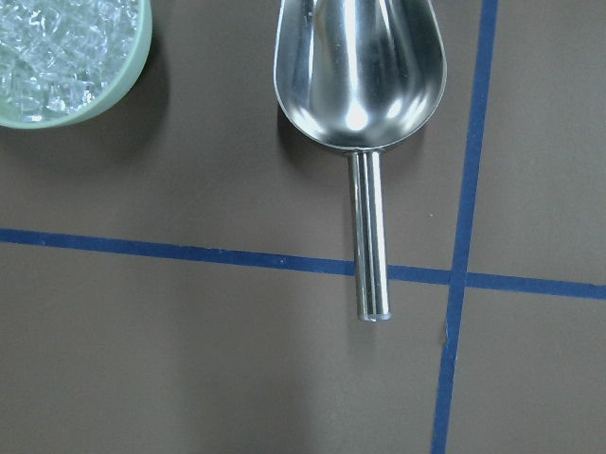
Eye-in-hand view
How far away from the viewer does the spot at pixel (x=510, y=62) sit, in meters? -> Somewhere near 0.282 m.
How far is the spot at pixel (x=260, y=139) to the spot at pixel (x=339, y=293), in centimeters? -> They're about 11.8 cm apart.
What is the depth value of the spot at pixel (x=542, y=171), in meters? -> Estimated at 0.285 m.
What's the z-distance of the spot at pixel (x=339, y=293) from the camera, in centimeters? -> The depth is 29.9 cm.
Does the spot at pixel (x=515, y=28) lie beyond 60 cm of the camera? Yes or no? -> no
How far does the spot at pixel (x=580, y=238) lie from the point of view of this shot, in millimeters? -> Maybe 287 mm.
